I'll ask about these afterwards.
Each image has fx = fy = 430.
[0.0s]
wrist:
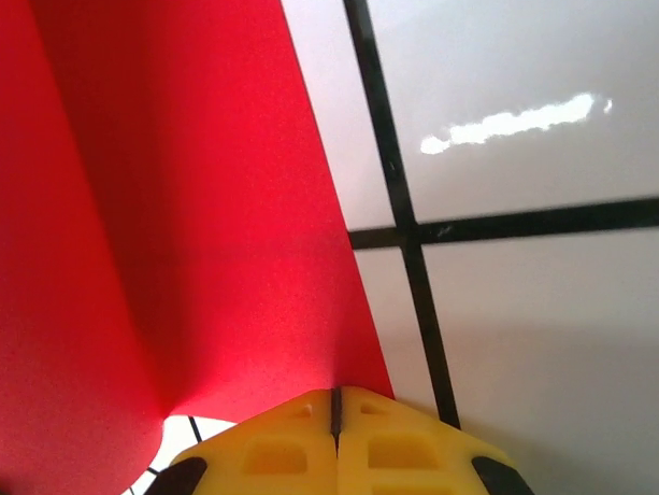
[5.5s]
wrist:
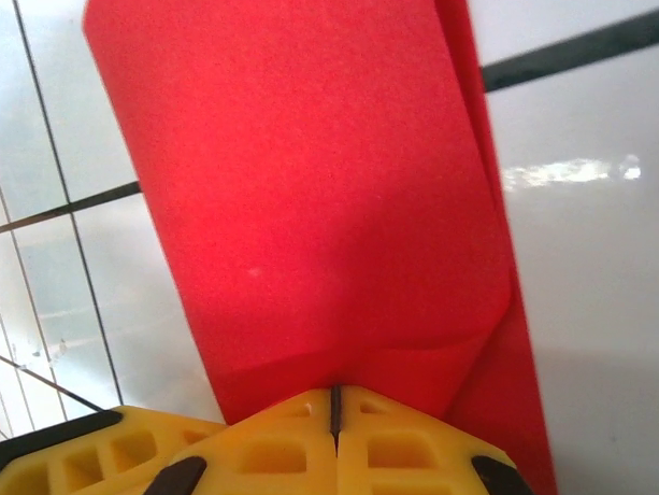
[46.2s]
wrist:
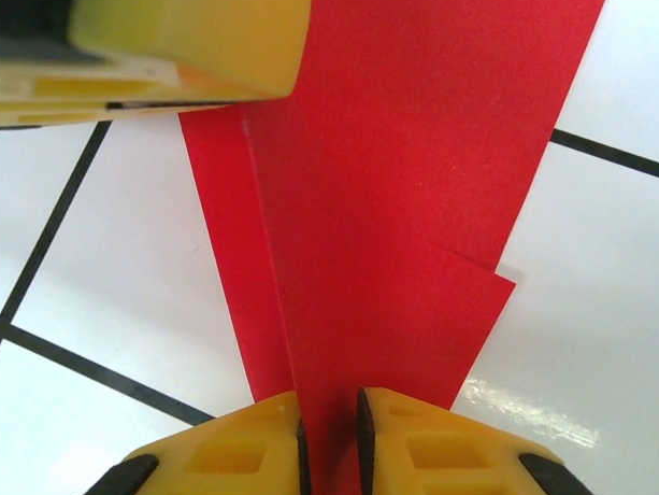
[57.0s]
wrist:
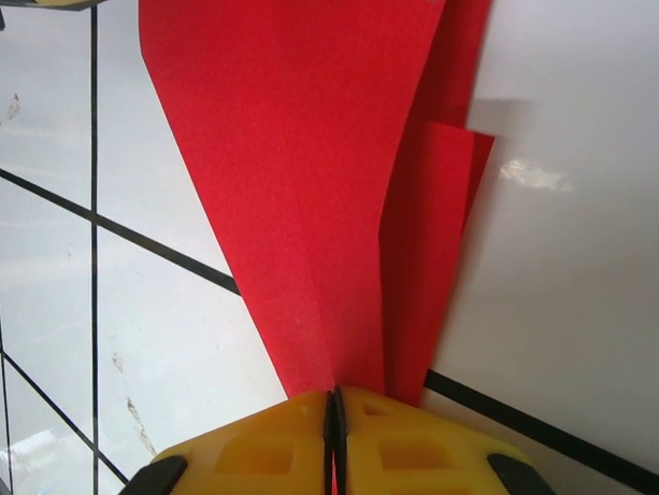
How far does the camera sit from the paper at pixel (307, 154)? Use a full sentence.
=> Judging by eye, the paper at pixel (307, 154) is 8.7 cm from the camera.
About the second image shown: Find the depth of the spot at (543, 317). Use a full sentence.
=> From the lens, the spot at (543, 317) is about 6.4 cm away.
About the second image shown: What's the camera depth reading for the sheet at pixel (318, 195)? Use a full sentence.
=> The picture puts the sheet at pixel (318, 195) at a depth of 8.8 cm.
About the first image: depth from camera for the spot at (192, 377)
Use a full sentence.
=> The depth of the spot at (192, 377) is 12.3 cm.
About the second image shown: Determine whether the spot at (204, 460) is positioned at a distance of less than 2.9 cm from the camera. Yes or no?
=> No.
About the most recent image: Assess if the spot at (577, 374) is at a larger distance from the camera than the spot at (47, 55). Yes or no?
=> No.
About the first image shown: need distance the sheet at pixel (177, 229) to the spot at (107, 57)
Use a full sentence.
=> The vector from the sheet at pixel (177, 229) to the spot at (107, 57) has a length of 4.3 cm.
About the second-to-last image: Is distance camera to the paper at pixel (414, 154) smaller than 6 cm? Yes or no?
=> No.
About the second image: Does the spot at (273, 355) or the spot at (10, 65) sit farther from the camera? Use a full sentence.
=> Looking at the spot at (273, 355) and the spot at (10, 65), the one further back is the spot at (10, 65).
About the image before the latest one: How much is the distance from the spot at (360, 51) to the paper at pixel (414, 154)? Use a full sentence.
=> The 3D distance between the spot at (360, 51) and the paper at pixel (414, 154) comes to 3.1 cm.
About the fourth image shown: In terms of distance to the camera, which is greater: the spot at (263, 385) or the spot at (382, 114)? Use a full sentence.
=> Of the spot at (263, 385) and the spot at (382, 114), the one farther from the camera is the spot at (263, 385).
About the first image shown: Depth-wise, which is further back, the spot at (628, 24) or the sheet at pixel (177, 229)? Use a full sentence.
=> When the spot at (628, 24) and the sheet at pixel (177, 229) are compared by camera distance, the farther is the sheet at pixel (177, 229).
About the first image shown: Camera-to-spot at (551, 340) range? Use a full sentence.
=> The camera sees the spot at (551, 340) at a depth of 6.1 cm.
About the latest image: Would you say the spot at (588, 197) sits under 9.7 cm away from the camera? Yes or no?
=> Yes.
